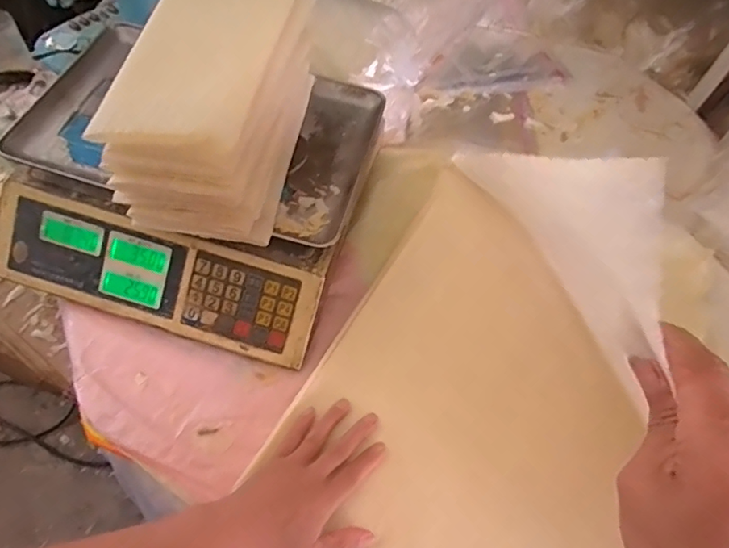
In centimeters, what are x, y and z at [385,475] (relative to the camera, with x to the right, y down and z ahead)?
(1.9, 18.5, 43.8)

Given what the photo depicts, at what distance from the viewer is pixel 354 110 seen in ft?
1.87

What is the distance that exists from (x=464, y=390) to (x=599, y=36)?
75.7 cm

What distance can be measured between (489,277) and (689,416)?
1.273ft

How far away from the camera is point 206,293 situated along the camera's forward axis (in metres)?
0.48

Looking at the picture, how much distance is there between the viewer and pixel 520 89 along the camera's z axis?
0.78 metres

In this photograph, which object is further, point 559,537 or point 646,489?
point 559,537

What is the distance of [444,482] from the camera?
0.44 m

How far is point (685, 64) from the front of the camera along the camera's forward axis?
0.83 metres

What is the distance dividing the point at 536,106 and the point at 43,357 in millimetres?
745

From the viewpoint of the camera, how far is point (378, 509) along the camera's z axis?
41.6cm

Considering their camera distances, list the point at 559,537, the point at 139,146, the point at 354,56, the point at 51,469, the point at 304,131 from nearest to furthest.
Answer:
the point at 139,146 < the point at 559,537 < the point at 304,131 < the point at 354,56 < the point at 51,469

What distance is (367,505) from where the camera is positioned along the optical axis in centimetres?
41.6

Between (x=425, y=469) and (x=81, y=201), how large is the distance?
1.411ft

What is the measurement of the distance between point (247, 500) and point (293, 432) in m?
0.08

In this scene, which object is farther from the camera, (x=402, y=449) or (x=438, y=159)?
(x=438, y=159)

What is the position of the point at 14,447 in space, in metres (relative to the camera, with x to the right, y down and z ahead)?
(-0.674, 0.334, 0.907)

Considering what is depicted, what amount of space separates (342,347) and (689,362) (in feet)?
1.09

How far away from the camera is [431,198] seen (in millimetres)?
615

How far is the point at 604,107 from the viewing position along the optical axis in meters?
0.77

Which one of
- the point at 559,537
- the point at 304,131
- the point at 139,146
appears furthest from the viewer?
the point at 304,131

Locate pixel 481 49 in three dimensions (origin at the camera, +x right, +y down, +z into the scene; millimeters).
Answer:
(221, -425, 957)

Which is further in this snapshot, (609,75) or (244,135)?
(609,75)
